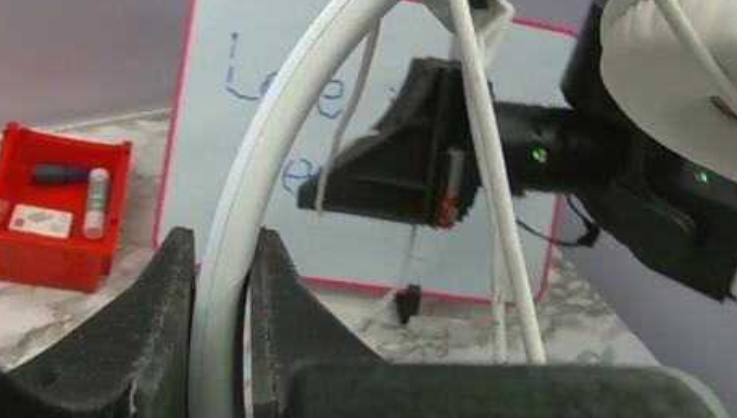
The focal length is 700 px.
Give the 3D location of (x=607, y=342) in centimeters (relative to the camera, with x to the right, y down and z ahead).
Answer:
(26.3, 14.8, 84.7)

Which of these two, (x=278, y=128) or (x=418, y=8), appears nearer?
(x=278, y=128)

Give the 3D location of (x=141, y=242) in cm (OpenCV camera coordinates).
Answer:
(-23.2, 3.5, 69.0)

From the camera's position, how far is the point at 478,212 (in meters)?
0.755

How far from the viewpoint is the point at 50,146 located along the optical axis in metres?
0.683

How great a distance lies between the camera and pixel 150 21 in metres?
0.726

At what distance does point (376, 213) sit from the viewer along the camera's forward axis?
44.8 cm

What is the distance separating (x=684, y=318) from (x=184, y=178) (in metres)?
0.581

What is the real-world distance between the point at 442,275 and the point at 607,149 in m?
0.332

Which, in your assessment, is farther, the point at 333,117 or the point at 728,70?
the point at 333,117

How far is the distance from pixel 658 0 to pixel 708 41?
12 mm

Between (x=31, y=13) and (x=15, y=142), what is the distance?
128 mm

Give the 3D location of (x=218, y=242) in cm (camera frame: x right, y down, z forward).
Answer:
(-2.5, 0.6, 11.5)

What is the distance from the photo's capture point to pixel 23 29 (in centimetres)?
63.9

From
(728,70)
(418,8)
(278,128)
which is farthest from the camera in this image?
(418,8)

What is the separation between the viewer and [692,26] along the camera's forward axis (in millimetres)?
132

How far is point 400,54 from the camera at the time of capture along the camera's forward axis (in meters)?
0.709

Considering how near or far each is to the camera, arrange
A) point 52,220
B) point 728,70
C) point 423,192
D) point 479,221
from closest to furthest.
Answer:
point 728,70 → point 423,192 → point 52,220 → point 479,221

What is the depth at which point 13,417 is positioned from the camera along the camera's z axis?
0.039 metres

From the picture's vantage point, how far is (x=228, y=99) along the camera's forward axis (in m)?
0.659

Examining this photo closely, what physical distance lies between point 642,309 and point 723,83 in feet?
2.634

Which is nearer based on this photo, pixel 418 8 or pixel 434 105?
pixel 434 105
